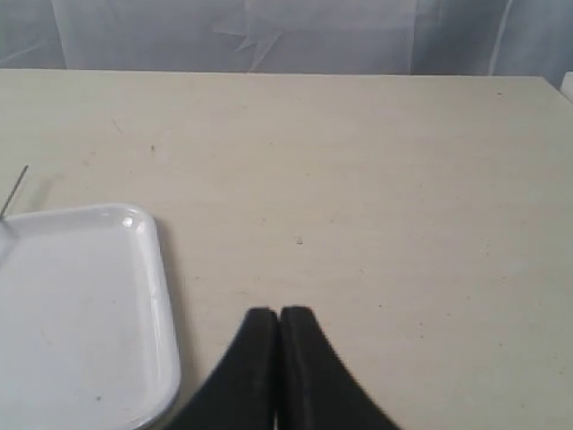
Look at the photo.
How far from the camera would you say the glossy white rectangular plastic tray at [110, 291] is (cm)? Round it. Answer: The camera is 37 centimeters from the glossy white rectangular plastic tray at [110, 291].
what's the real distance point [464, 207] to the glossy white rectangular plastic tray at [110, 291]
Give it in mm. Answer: That's roughly 273 millimeters.
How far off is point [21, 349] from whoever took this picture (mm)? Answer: That's 327 millimeters.
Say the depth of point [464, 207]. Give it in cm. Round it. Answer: It's about 46 centimeters away.
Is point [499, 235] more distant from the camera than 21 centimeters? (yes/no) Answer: Yes.
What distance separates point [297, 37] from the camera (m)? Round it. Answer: Maybe 0.76 meters.
